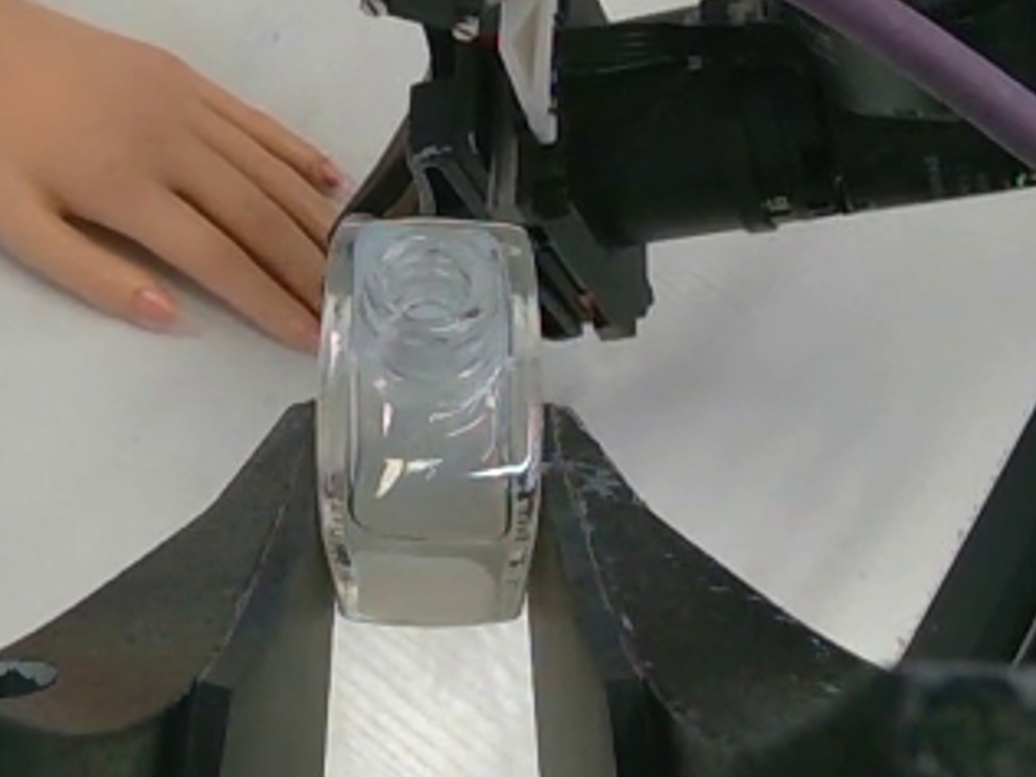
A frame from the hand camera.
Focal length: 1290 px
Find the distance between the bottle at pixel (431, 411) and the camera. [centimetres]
12.1 centimetres
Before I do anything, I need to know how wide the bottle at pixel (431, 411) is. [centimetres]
2.1 centimetres
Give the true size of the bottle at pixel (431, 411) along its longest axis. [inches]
1.7 inches
